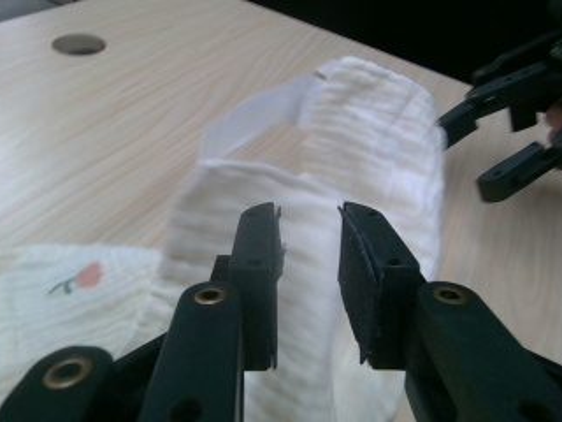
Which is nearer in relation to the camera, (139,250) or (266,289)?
(266,289)

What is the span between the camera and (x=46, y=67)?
33.8 centimetres

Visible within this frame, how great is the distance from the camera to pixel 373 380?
184 millimetres

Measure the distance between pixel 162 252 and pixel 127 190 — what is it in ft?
0.201

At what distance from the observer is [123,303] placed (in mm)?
200

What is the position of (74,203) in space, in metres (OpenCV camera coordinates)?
(-0.133, -0.005, 0.240)

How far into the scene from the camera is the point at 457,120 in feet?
0.916

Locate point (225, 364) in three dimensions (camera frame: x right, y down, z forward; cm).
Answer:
(-0.8, 2.2, 5.4)

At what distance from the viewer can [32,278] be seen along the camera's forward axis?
0.656ft

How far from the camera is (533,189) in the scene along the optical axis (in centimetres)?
33.7

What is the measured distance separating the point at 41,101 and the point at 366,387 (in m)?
0.318

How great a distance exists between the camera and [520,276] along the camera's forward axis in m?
0.263

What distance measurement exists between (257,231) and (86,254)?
0.168 m

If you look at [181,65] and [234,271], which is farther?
[181,65]

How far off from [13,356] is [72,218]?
0.086m

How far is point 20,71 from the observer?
1.073ft

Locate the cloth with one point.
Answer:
[374, 123]

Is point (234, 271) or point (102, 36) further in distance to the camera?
point (102, 36)
